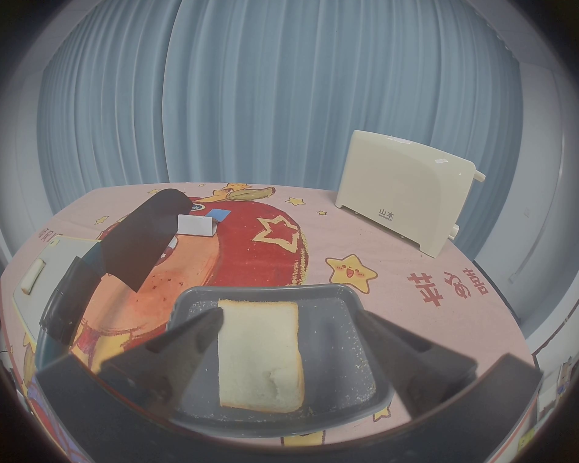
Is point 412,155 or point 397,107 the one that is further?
point 397,107

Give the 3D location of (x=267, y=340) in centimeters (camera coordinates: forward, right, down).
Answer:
(9.2, -1.5, 7.3)

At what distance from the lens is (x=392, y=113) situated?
2.139 feet

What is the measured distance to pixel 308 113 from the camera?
2.213 feet

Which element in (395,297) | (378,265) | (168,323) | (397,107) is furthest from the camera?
(397,107)

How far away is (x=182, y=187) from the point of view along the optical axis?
367 mm

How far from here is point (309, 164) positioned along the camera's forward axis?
82.7cm

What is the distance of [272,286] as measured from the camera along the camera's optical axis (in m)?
0.13

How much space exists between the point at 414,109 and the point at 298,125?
27.54 inches

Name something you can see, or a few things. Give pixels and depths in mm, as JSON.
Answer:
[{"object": "grey plate", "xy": [348, 358], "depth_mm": 93}]

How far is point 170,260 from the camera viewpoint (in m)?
0.16

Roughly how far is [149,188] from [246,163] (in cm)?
55.7

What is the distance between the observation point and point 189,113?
25.94 inches

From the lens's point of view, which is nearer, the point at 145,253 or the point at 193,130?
the point at 145,253

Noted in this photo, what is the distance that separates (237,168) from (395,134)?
928 mm

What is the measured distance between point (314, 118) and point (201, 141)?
0.62 meters

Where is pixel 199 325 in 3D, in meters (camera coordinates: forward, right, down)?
(0.073, -0.050, 0.052)

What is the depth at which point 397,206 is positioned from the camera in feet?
0.75
